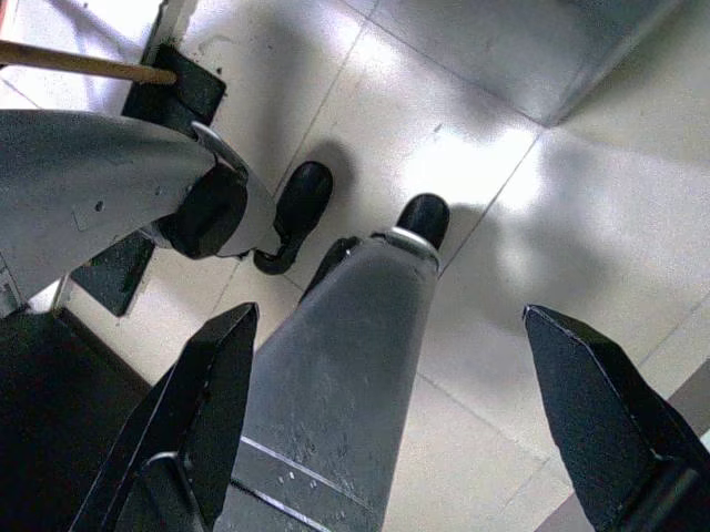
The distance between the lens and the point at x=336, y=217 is 65.8 centimeters.
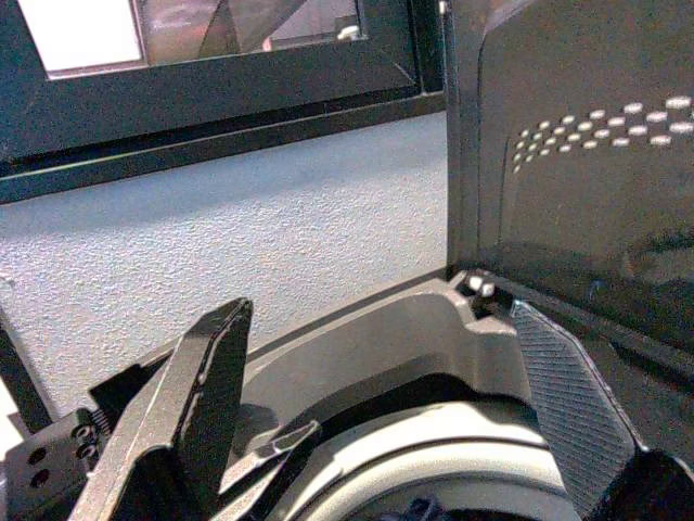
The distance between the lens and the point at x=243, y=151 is 49.6 centimeters.
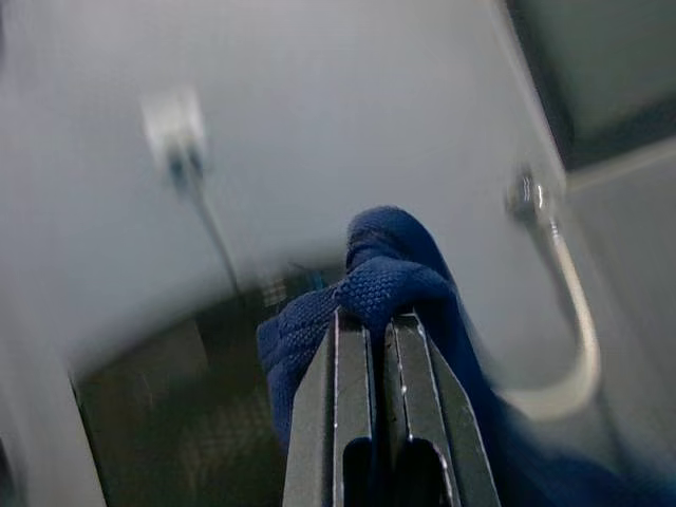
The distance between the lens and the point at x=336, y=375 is 7.5 centimeters.
